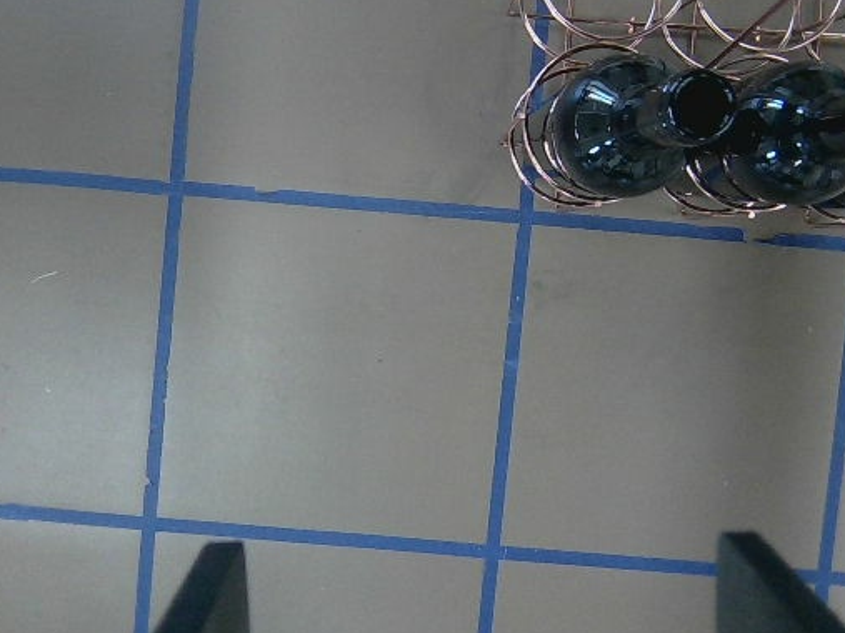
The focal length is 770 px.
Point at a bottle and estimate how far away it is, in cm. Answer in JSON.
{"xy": [624, 119], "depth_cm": 34.1}
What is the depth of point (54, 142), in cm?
53.3
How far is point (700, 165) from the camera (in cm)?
41.0
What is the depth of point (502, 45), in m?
0.53
